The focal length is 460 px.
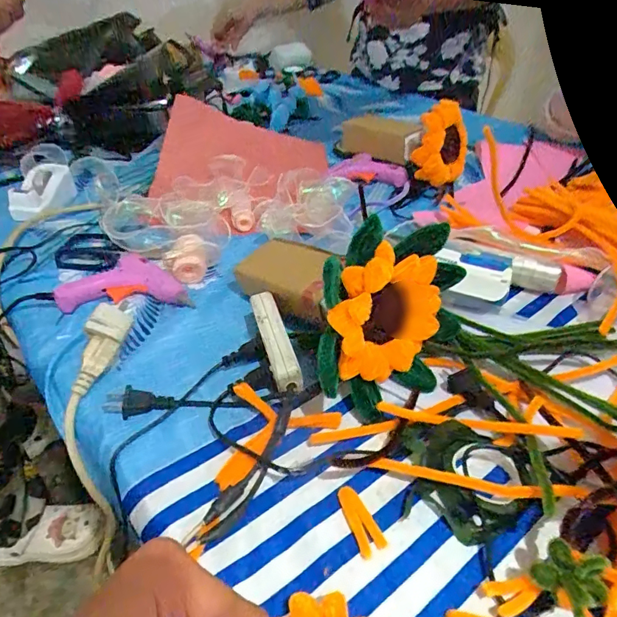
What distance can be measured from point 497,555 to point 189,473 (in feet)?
0.730

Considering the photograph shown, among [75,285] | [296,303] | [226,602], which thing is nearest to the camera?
[226,602]

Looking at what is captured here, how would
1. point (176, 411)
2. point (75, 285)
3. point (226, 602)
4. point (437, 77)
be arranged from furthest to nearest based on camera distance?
point (437, 77)
point (75, 285)
point (176, 411)
point (226, 602)

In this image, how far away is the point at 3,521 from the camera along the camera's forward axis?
0.949 meters

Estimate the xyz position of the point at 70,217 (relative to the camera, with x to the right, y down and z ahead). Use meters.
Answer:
(-0.327, -0.125, 0.637)

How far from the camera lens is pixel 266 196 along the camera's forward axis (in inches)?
25.70

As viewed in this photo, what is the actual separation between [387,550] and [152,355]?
270 mm

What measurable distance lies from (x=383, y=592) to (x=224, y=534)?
0.109 m

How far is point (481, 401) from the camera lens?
398mm

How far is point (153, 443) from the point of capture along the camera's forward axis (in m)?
0.368

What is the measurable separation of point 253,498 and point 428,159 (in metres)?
0.553

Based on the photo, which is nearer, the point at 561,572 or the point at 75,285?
the point at 561,572

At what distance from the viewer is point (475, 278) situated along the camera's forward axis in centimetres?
44.8

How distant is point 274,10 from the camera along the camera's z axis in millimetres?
1388

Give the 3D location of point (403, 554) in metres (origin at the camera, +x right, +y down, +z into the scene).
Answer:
(0.063, 0.163, 0.307)

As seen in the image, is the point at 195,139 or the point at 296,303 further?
the point at 195,139

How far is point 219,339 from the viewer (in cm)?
45.7

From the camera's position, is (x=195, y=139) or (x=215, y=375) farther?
(x=195, y=139)

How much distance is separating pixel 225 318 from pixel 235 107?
63.9 cm

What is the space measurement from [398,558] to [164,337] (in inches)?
11.47

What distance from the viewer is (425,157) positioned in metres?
0.693

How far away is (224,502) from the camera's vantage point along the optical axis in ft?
1.042

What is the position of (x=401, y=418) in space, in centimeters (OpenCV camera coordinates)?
(7.6, 9.1, 38.0)
